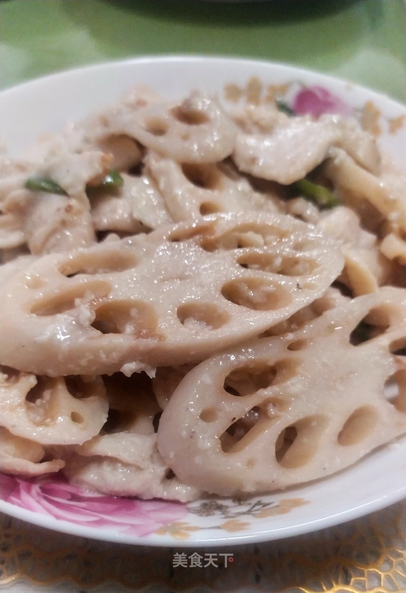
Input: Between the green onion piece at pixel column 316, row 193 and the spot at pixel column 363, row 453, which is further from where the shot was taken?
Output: The green onion piece at pixel column 316, row 193
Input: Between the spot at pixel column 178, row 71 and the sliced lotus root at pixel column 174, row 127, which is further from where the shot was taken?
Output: The spot at pixel column 178, row 71
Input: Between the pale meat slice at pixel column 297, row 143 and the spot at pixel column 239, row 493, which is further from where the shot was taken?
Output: The pale meat slice at pixel column 297, row 143
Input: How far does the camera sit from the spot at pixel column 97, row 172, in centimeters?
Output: About 27.9 centimeters
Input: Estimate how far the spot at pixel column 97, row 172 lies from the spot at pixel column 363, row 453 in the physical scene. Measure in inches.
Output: About 5.7 inches
